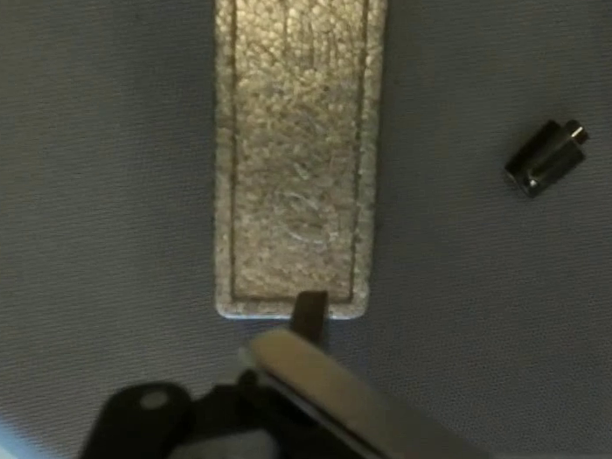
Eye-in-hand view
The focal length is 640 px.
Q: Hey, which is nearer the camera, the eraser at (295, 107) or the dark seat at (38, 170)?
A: eraser
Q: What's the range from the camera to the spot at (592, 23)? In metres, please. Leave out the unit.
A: 0.211
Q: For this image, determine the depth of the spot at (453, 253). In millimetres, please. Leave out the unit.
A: 237
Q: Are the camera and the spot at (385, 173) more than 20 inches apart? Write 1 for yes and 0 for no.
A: 0
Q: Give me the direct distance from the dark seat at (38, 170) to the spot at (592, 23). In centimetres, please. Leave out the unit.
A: 19.8
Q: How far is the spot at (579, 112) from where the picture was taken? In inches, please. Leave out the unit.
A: 8.6
